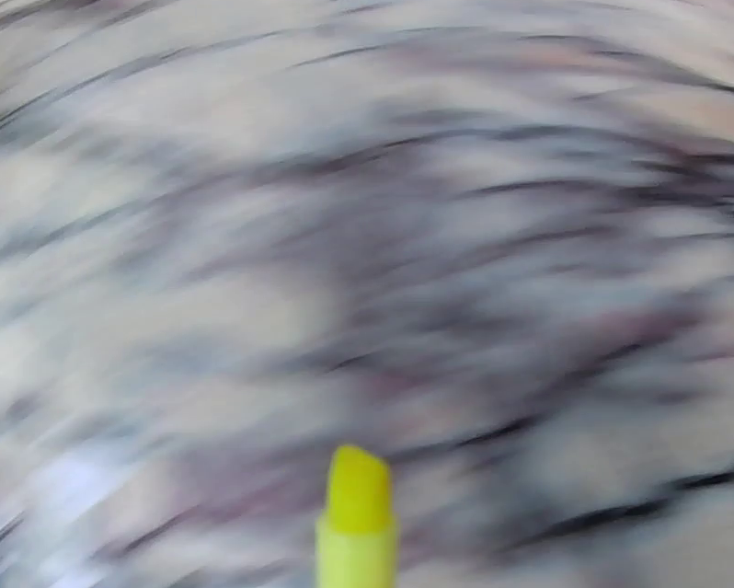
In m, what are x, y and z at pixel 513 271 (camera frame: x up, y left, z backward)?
(0.008, -0.051, -0.214)

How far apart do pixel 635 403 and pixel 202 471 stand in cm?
14.8

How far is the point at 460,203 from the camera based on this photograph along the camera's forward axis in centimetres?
22.9

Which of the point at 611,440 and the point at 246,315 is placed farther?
the point at 246,315

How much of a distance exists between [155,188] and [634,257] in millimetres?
194

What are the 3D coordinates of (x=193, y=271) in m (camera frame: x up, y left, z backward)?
(0.009, 0.066, -0.231)

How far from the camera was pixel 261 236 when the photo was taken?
0.233 meters

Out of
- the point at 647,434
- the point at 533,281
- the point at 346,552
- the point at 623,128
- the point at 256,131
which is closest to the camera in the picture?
the point at 346,552

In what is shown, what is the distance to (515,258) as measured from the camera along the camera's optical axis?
0.710 feet

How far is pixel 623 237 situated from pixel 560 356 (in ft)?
0.178

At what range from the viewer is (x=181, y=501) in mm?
195

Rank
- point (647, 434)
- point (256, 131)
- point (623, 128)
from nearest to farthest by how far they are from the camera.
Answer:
point (647, 434), point (623, 128), point (256, 131)

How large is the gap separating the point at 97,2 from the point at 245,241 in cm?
22.5

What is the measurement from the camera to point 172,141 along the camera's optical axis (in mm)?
261

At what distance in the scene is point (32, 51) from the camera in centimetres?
31.6

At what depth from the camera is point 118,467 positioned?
0.203m

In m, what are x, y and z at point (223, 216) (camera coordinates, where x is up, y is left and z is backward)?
(0.031, 0.056, -0.240)

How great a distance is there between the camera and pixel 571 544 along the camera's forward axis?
0.571 ft

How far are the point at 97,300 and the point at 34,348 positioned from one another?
1.38 inches

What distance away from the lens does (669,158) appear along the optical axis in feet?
0.746

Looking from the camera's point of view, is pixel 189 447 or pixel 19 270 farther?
pixel 19 270

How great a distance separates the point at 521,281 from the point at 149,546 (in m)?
0.159

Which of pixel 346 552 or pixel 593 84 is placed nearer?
pixel 346 552
